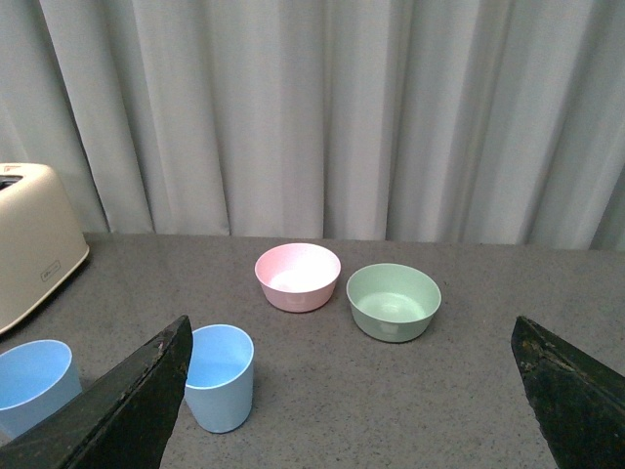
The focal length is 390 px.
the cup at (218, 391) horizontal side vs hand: Left.
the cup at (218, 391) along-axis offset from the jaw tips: 15 cm.
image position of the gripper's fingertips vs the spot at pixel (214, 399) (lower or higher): Higher.
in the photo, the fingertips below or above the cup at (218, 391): Above.
